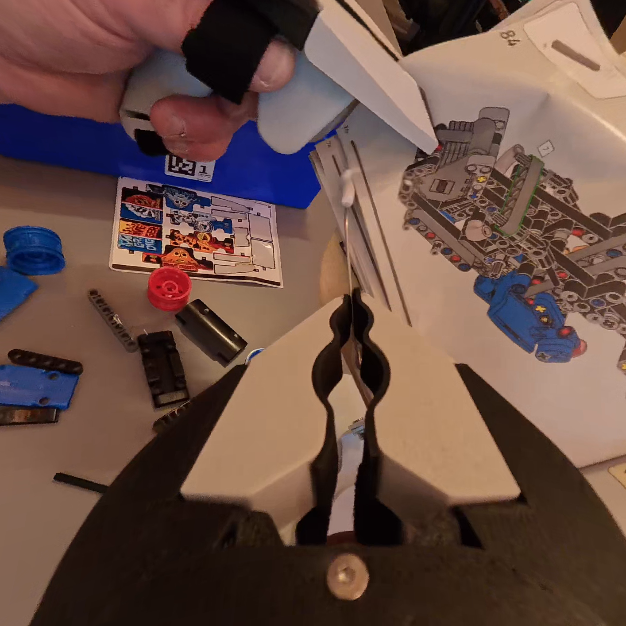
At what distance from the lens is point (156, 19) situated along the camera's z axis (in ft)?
0.46

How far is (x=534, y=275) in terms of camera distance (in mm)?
122

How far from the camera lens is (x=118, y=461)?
246 millimetres

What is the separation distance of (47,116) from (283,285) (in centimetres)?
21.2

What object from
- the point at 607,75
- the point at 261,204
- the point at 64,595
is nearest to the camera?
the point at 64,595

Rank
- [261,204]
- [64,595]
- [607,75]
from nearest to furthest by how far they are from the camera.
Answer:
[64,595] < [607,75] < [261,204]

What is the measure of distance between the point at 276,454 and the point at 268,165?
33.4 cm

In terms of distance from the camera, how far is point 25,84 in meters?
0.18

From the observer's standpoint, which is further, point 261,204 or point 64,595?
point 261,204

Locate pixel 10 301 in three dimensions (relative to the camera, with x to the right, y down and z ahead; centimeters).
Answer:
(-19.6, -0.6, 26.1)

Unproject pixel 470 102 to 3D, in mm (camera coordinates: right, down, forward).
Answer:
(66, -86, 144)

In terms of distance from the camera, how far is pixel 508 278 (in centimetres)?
12.6

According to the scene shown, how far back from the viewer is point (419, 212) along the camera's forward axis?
0.493 feet

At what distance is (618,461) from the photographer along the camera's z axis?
0.10 metres

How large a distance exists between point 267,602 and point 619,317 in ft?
0.42

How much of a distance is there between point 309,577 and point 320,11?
158mm

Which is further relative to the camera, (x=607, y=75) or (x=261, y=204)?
(x=261, y=204)

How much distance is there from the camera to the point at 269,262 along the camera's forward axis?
0.37 meters

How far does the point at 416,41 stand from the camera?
214.8 centimetres

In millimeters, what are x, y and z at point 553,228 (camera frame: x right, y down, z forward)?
(90, -31, 124)

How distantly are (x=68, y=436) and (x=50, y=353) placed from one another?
0.192 ft
